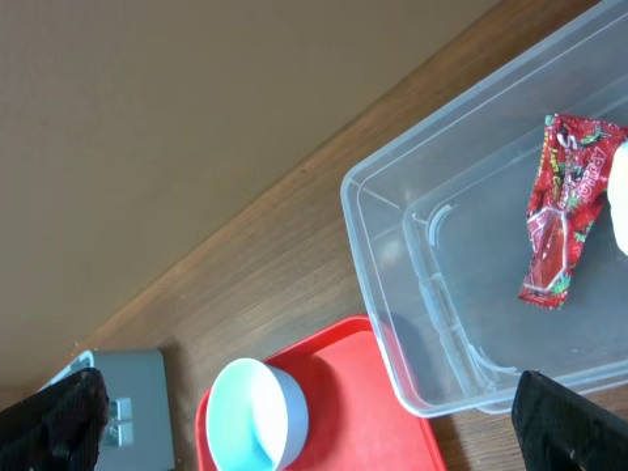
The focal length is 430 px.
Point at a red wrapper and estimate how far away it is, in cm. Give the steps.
Location: (582, 139)
Opposite edges: (545, 306), (591, 120)
Size in pixels = sqrt((591 - 545)^2 + (306 - 120)^2) = 192 px
Actual size ≈ 13.4 cm
Distance = focal length * actual size / size in pixels = 430 * 13.4 / 192 = 30.0 cm
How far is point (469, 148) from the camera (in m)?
0.33
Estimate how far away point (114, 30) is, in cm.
32.9
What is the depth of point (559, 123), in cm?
29.7
